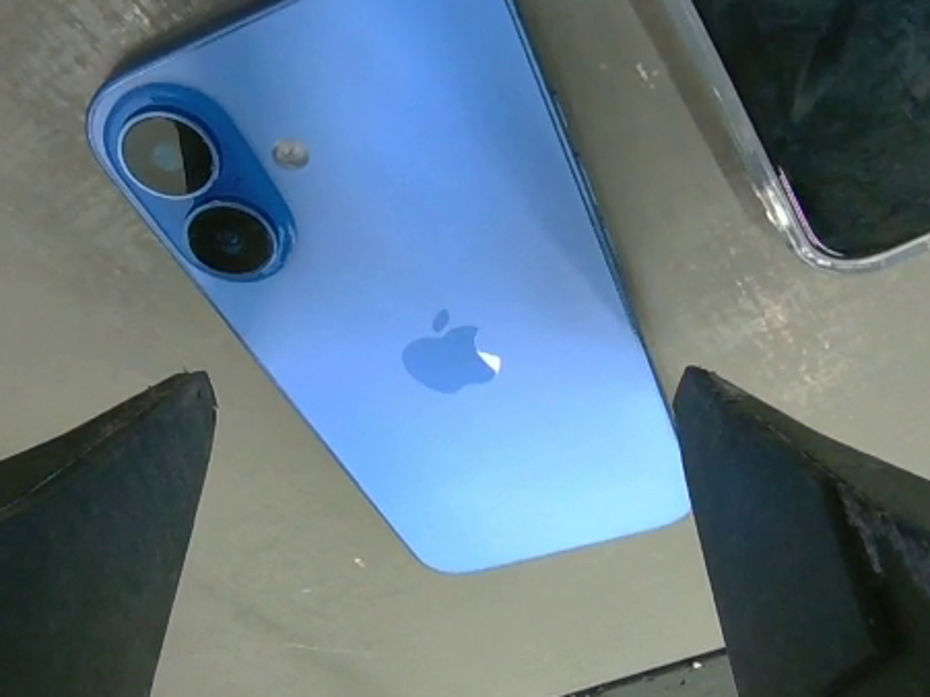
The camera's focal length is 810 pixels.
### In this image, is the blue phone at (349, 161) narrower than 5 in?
yes

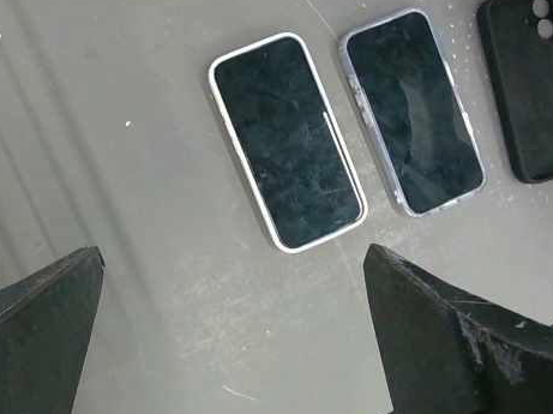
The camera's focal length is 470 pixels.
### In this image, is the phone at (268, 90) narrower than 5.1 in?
yes

